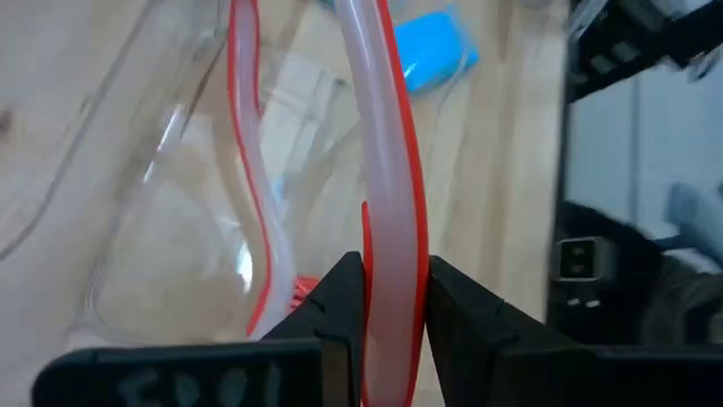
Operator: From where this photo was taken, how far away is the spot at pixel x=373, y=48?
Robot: Roughly 9.9 centimetres.
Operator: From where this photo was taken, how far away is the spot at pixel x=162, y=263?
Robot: Roughly 24.2 centimetres.
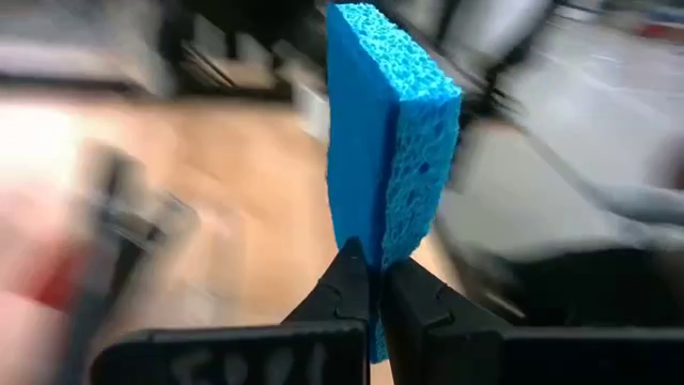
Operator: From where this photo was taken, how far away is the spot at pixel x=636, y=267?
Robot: Roughly 53.4 centimetres.
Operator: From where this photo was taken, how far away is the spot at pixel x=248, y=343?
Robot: Roughly 3.5 centimetres.
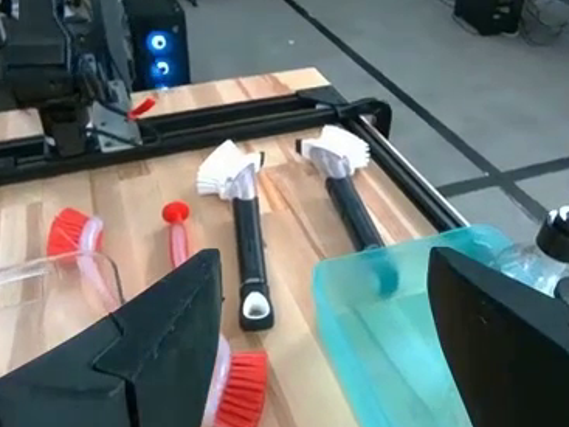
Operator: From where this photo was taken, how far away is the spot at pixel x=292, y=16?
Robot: Roughly 342.2 centimetres.
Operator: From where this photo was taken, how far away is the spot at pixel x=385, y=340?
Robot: Roughly 44.5 centimetres.
